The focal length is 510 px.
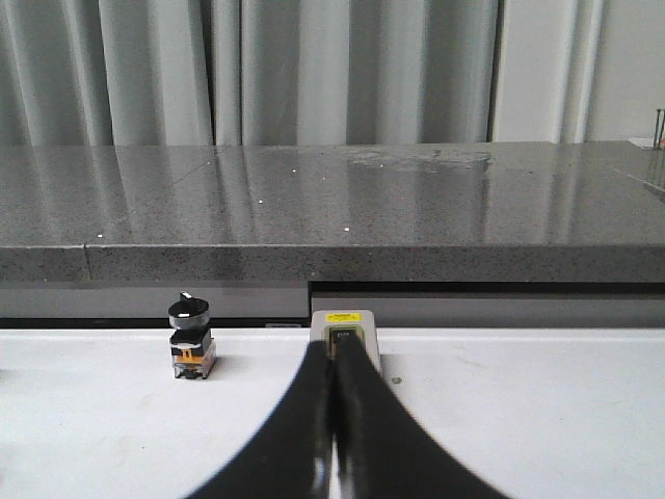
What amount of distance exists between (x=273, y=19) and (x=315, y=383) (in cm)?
106.4

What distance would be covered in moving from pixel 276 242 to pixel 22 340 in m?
0.282

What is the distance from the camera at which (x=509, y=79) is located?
3.456ft

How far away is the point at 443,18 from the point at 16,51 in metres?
0.880

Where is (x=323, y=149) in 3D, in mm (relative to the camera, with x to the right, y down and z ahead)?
(-11, -184, 1066)

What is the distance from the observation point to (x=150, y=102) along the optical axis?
1.118 metres

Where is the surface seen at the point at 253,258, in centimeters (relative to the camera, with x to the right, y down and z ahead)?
(-7.7, 2.1, 51.4)

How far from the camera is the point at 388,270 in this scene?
51.2 cm

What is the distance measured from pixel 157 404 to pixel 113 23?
876 millimetres

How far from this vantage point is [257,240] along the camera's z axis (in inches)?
20.68

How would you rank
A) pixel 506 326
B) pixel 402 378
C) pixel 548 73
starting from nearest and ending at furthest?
pixel 402 378, pixel 506 326, pixel 548 73

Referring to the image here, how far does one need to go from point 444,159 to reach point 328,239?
0.474m

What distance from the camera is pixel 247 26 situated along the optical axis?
1019 mm

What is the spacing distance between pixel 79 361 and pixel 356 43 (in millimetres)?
824

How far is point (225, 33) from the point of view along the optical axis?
102.4cm

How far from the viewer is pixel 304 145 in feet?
3.807

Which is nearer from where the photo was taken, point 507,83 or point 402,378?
point 402,378

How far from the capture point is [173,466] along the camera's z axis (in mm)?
365

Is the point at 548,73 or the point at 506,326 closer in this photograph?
the point at 506,326

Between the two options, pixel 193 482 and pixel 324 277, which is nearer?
pixel 193 482

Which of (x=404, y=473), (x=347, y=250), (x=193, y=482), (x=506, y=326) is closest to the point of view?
(x=404, y=473)

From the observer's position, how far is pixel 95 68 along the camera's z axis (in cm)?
108.4

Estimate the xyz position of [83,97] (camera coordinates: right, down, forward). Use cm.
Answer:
(-52.2, -29.8, 109.8)
